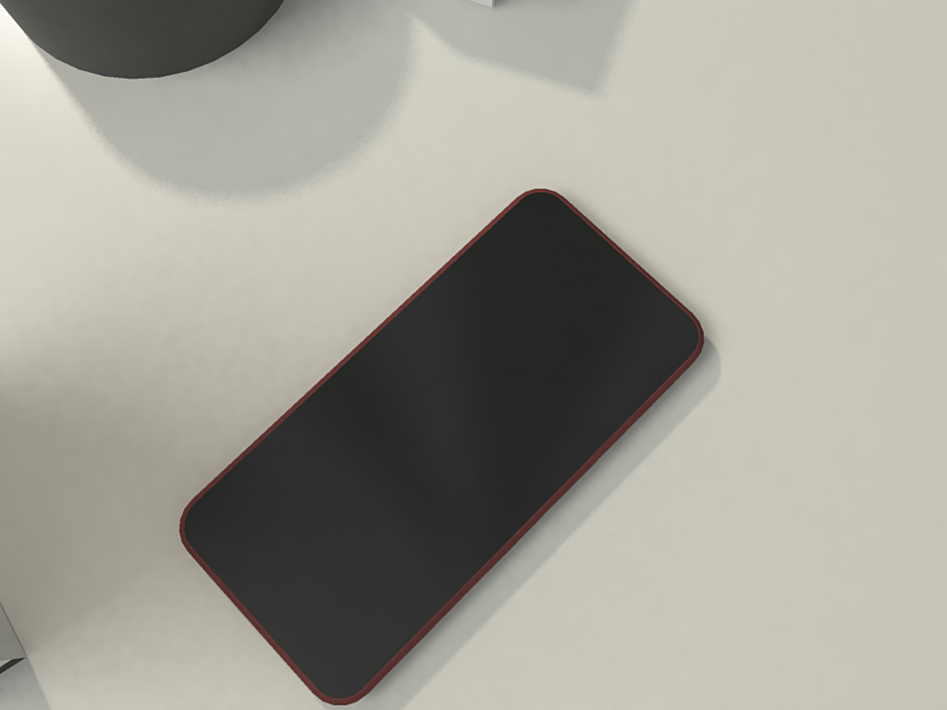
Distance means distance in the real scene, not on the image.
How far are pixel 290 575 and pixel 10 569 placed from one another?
85 millimetres

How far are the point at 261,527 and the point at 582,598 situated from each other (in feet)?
0.309

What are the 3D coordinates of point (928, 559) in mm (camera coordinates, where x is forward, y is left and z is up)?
(266, -131, -59)

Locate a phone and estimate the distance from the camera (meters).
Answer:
(438, 443), 0.270 meters

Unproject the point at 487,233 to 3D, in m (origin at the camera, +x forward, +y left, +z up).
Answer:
(0.286, -0.004, 0.038)

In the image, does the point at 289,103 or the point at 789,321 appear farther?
the point at 289,103

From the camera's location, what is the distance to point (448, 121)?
1.001ft

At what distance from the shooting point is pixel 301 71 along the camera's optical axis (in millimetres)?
311

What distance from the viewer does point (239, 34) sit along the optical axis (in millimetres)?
309

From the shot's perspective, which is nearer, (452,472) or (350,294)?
(452,472)

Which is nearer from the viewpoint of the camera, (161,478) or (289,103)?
(161,478)

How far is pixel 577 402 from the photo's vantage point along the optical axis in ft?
0.892

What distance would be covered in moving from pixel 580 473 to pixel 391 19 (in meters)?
0.167

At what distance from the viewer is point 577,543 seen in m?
0.270

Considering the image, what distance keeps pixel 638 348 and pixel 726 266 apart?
42mm

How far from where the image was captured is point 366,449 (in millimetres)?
270

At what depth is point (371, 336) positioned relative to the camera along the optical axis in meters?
0.279

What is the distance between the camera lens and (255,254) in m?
0.295
